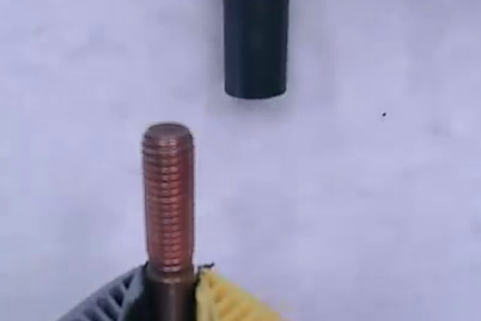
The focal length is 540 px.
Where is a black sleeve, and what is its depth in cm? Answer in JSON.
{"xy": [254, 30], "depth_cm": 14.5}
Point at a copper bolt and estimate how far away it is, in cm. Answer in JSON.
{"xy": [168, 209], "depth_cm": 10.5}
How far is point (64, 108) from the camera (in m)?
0.165
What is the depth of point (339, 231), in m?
0.191
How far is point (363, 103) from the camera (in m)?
0.173
